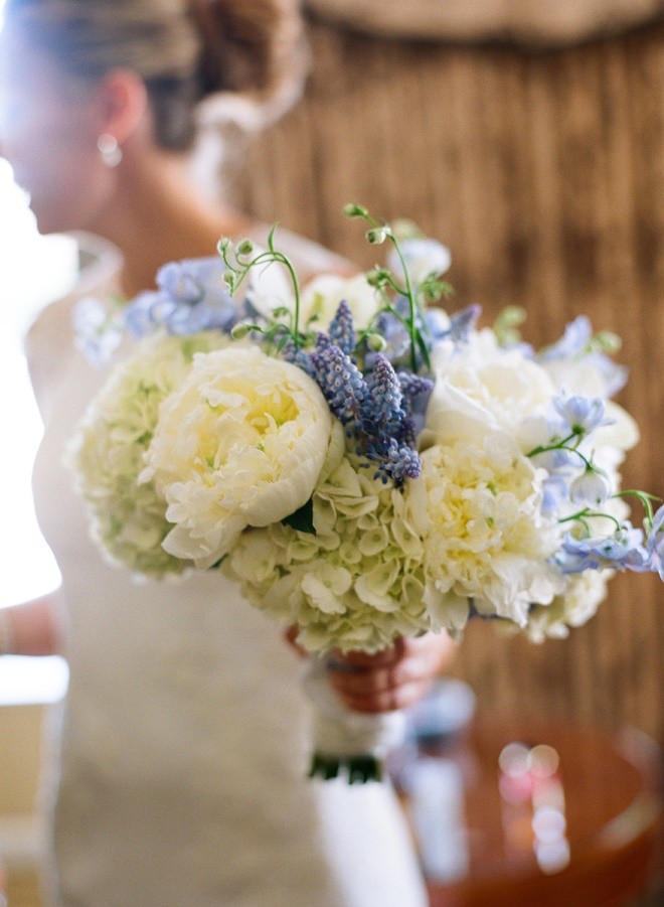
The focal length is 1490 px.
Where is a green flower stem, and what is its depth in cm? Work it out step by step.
Location: (403, 292)
Edges: (363, 207), (430, 370)
Size in pixels = √((430 − 363)² + (370 − 207)²) = 176 px
Real size ≈ 10.7 cm
Depth = focal length × real size ÷ size in pixels = 1490 × 10.7 ÷ 176 = 90.6 cm
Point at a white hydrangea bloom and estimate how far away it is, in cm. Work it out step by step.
Location: (127, 449)
Edges: (115, 562), (149, 338)
Size in pixels = √((149 − 115)² + (562 − 338)²) = 227 px
Real size ≈ 14.6 cm
Depth = focal length × real size ÷ size in pixels = 1490 × 14.6 ÷ 227 = 95.8 cm
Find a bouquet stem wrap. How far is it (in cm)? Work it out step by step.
Location: (347, 732)
Edges: (305, 668), (379, 779)
Size in pixels = √((379 − 305)² + (779 − 668)²) = 133 px
Real size ≈ 9.5 cm
Depth = focal length × real size ÷ size in pixels = 1490 × 9.5 ÷ 133 = 106.4 cm
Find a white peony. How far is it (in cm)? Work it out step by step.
Location: (236, 450)
Edges: (178, 557), (285, 363)
Size in pixels = √((285 − 178)² + (557 − 363)²) = 222 px
Real size ≈ 12.6 cm
Depth = focal length × real size ÷ size in pixels = 1490 × 12.6 ÷ 222 = 84.6 cm
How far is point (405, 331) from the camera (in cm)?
92.7
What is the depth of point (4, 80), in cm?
129.4
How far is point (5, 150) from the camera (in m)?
1.307
